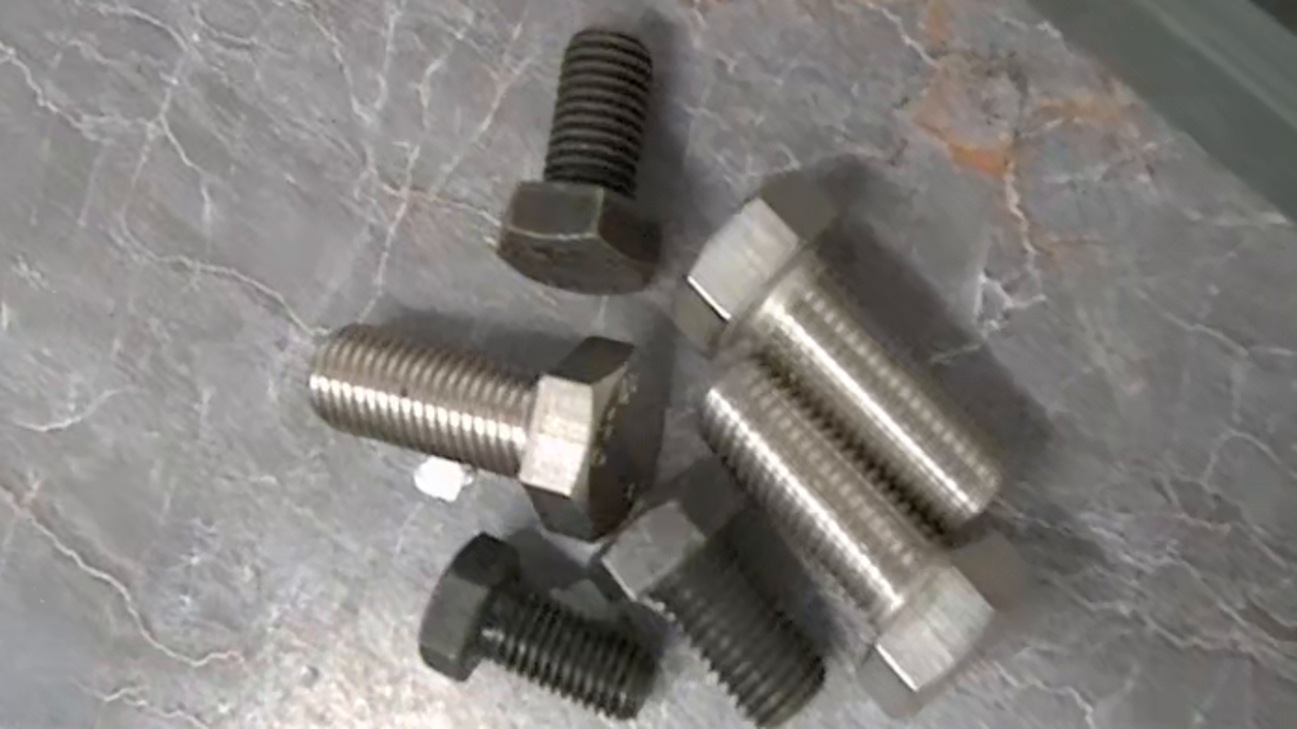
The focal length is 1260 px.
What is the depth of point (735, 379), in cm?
17.6
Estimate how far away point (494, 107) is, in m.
0.201
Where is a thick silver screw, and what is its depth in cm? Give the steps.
Location: (934, 597)
Edges: (800, 398), (967, 663)
Size in the image = √((967 - 800)² + (663 - 398)²) = 313 px
Actual size ≈ 4.0 cm
Distance = focal length × actual size / size in the image = 1260 × 4.0 / 313 = 16.1 cm
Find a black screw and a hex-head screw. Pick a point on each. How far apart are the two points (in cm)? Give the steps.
Black screw: at (487, 619), depth ≈ 18.0 cm
Hex-head screw: at (574, 239), depth ≈ 17.3 cm
Offset across the image ≈ 5.2 cm
Depth offset = 18.0 - 17.3 = 0.7 cm
Straight-line distance = √(offset across the image² + depth offset²) = √(5.2² + 0.7²) = 5.2 cm
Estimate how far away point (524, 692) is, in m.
0.193
